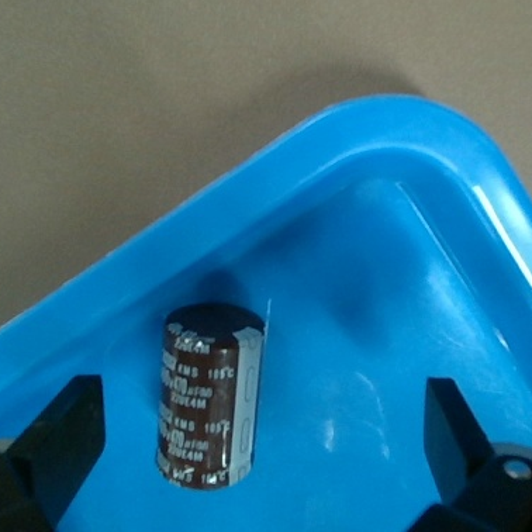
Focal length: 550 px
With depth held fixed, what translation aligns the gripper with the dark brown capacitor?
left by 1.3 centimetres, then up by 1.1 centimetres
